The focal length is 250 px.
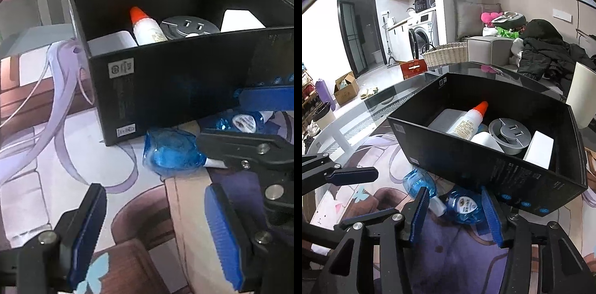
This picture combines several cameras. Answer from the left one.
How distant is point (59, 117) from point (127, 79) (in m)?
0.081

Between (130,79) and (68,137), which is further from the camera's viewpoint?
(68,137)

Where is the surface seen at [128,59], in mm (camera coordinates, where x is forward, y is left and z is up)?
(114, 9, 41)

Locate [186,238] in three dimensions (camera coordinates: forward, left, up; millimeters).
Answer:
(136, -22, -53)

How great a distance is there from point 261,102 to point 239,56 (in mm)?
38

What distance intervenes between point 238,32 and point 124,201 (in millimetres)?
118

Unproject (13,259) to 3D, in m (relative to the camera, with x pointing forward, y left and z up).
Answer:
(0.071, 0.046, -0.040)

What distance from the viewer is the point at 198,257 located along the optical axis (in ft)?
0.424

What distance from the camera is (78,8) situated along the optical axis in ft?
0.597

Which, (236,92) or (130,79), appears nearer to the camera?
(130,79)

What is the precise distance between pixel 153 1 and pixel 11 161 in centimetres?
18.3

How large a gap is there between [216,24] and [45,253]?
0.263m

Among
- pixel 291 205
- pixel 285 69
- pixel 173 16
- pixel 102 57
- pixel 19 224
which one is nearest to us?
pixel 291 205

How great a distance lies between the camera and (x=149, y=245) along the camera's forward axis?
0.437ft

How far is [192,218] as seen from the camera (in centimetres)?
14.2

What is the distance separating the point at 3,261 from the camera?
69 millimetres

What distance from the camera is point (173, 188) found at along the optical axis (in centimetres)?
15.2

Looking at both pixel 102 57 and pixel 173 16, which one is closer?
pixel 102 57

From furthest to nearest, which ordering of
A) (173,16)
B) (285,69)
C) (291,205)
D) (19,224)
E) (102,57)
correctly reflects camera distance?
(173,16) > (285,69) > (19,224) > (102,57) > (291,205)

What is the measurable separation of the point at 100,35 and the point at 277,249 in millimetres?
214

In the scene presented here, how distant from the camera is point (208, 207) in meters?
0.117

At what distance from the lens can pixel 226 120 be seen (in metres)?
0.167

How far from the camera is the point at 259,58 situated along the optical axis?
0.146m
